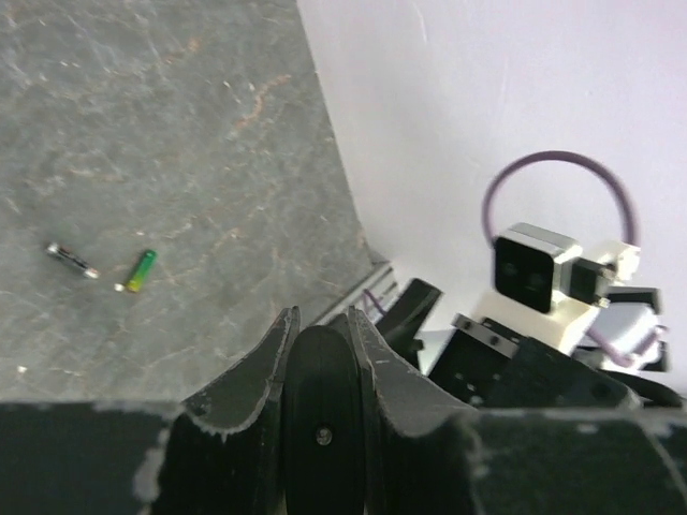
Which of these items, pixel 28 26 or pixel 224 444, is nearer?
pixel 224 444

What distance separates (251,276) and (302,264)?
108mm

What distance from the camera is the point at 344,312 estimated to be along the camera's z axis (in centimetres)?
71.1

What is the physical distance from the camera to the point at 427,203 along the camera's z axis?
31.50 inches

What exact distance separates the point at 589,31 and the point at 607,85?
0.07 meters

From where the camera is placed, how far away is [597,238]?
0.71 m

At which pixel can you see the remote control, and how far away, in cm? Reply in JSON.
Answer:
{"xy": [323, 424], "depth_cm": 8.9}

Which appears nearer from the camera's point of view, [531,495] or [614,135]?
[531,495]

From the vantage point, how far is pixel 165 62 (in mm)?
475

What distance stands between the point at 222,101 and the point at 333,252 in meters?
0.28

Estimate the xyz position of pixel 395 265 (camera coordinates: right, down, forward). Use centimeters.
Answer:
(9.6, 1.5, 87.0)

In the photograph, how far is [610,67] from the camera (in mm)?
623

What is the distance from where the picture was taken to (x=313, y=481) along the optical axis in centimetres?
8.7

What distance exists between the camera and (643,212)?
0.67 m

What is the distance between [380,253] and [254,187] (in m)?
0.35

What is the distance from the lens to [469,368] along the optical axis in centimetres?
28.0

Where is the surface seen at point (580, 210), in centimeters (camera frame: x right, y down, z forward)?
(35.5, -7.0, 70.3)

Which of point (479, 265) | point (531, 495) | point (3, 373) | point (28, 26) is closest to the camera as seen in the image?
point (531, 495)
